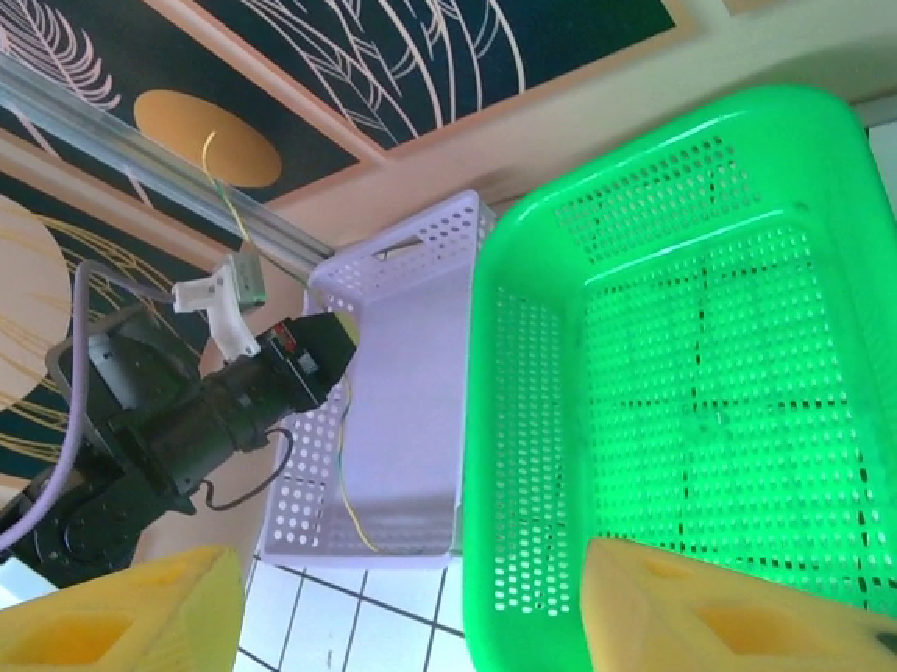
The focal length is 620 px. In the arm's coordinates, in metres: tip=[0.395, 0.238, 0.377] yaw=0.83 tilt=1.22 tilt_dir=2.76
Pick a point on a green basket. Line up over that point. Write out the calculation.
Green basket: pixel (684, 378)
Going straight down, the gripper lands: right of the picture
Error right in the picture ≈ -0.051 m
Error up in the picture ≈ 0.210 m
Picture right, in the arm's axes = (cos(yaw), sin(yaw)) = (cos(0.83), sin(0.83)) = (0.675, 0.738)
Picture up, in the arm's axes = (-sin(yaw), cos(yaw)) = (-0.738, 0.675)
Move = error right × picture right + error up × picture up = -0.051 × (0.675, 0.738) + 0.210 × (-0.738, 0.675) = (-0.189, 0.104) m
Goal = tip + move = (0.395, 0.238) + (-0.189, 0.104) = (0.206, 0.342) m
Distance to move = √((-0.189)² + 0.104²) = 0.216 m
Lined up already (within 0.02 m)? 0.216 ≥ 0.02, so no
